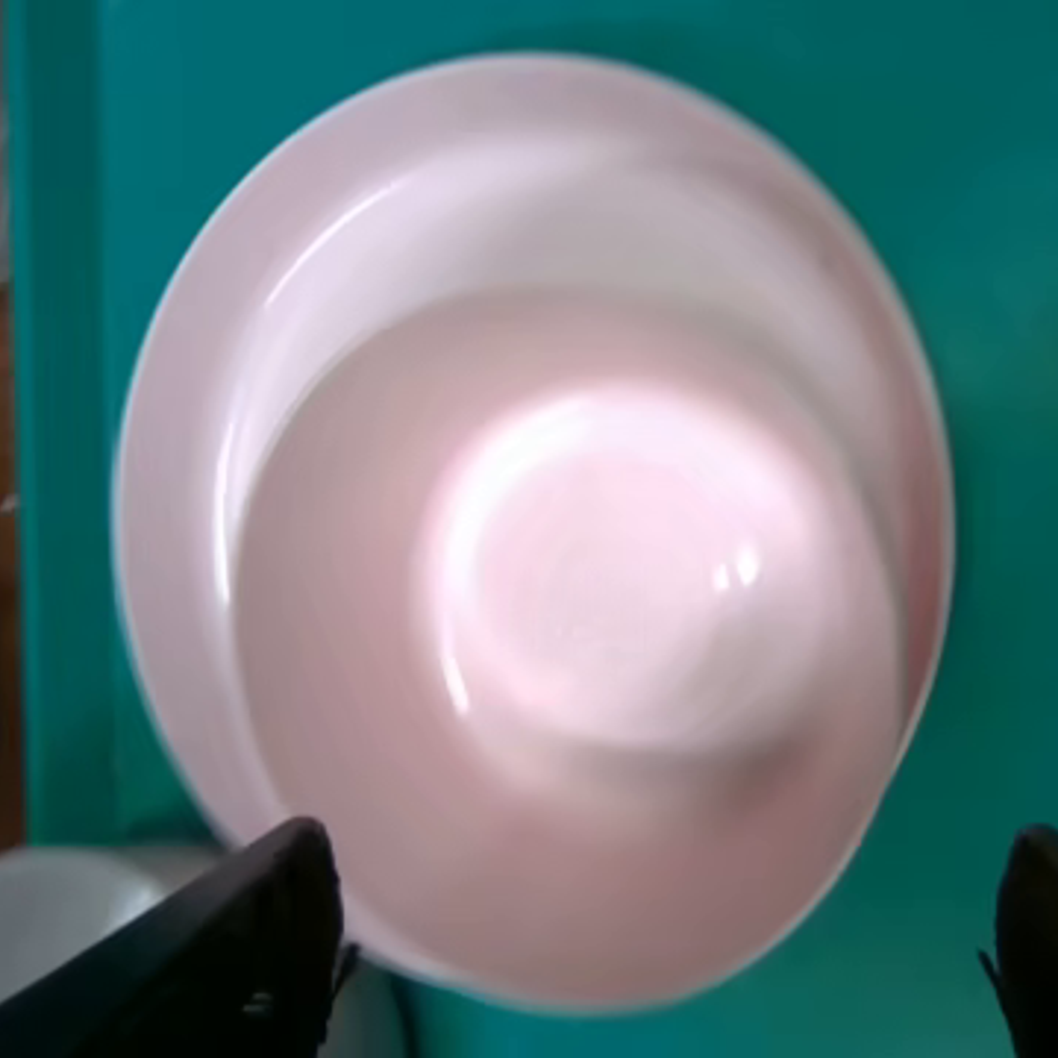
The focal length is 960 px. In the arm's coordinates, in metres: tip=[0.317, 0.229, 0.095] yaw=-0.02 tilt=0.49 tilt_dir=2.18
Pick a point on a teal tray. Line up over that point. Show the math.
Teal tray: pixel (956, 107)
Going straight down, the gripper lands at: (807, 693)
Error right in the image ≈ 0.025 m
Error up in the image ≈ 0.113 m
Image right, in the arm's axes = (cos(yaw), sin(yaw)) = (cos(-0.02), sin(-0.02)) = (1.000, -0.020)
Image up, in the arm's axes = (-sin(yaw), cos(yaw)) = (0.020, 1.000)
Move = error right * image right + error up * image up = 0.025 * (1.000, -0.020) + 0.113 * (0.020, 1.000) = (0.027, 0.113) m
Target = tip + move = (0.317, 0.229) + (0.027, 0.113) = (0.344, 0.342) m
Length of the move = sqrt(0.027^2 + 0.113^2) = 0.116 m
Lined up to begin with (within 0.02 m)? 0.116 >= 0.02, so no
